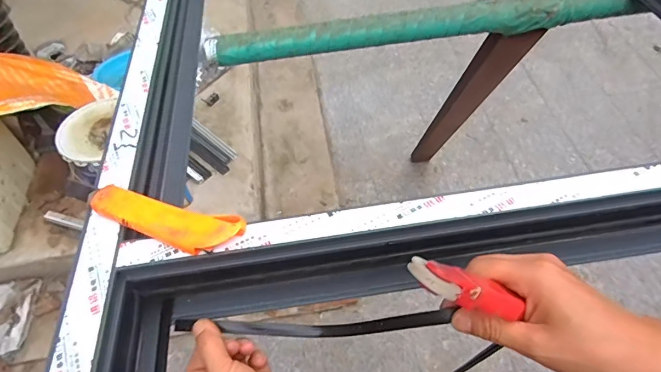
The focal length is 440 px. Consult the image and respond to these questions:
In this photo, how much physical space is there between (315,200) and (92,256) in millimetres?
1397

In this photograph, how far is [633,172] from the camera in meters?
0.389

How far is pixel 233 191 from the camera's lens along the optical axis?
170.7 centimetres

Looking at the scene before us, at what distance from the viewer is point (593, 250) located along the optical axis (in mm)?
419

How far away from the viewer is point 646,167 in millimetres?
391

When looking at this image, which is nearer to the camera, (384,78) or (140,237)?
(140,237)

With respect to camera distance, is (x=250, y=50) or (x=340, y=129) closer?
(x=250, y=50)

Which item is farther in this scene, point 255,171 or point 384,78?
point 384,78

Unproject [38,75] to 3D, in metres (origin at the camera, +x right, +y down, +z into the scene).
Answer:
(-1.141, -0.432, 1.705)

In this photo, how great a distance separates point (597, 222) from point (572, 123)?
1891 mm

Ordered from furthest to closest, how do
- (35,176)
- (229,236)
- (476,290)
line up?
(35,176)
(229,236)
(476,290)

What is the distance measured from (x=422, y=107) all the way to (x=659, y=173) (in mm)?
1847

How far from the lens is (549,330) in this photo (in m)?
0.293

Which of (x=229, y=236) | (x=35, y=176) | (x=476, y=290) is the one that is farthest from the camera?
(x=35, y=176)

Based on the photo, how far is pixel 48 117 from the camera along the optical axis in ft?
6.125

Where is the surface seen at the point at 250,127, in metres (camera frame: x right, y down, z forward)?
(-0.358, -0.261, 1.950)

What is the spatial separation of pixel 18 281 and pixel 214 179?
0.789 metres

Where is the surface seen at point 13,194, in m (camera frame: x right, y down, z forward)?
(-1.183, 0.033, 1.632)

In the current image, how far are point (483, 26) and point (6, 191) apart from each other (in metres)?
1.712

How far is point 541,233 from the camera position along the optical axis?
1.291 feet

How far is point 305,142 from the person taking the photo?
2049 millimetres

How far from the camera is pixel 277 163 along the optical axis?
1947 millimetres

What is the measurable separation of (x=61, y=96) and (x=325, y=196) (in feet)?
3.580
